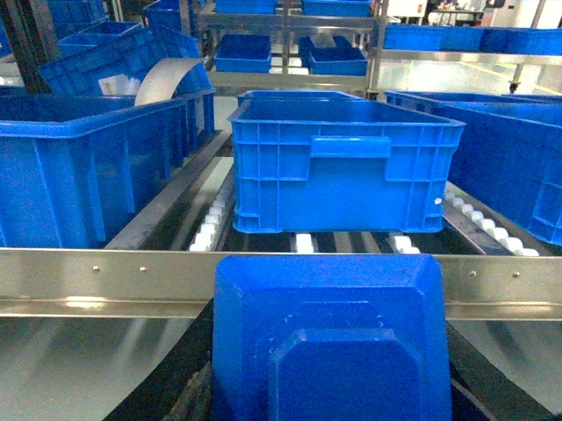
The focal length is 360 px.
- Is the point at x=536, y=198 at less than 9.3 inches from the camera? Write 1 for yes and 0 for no.
- 0
- Where along the depth axis is the point at x=504, y=185, counting from the camera?
- It's 23.6 inches away.
- Okay, the point at x=144, y=217 versus the point at x=193, y=360: which one's closer to the camera?
- The point at x=193, y=360, I think.
- Work out how far the point at x=530, y=301 is from the camera's viewpoint.
- I'd estimate 18.6 inches.
- The point at x=473, y=361 from the point at x=318, y=179, distance?
- I get 16.7 inches.
- Between the point at x=144, y=217 and the point at x=504, y=185, what's the distance?
- About 23.2 inches apart.
- Relative to the camera, is the point at x=318, y=179 farther off than the point at x=473, y=361? Write 1 for yes and 0 for no.
- 1
- Work out how far the point at x=193, y=360 is from the point at x=530, y=301.
- It's about 21.1 inches.
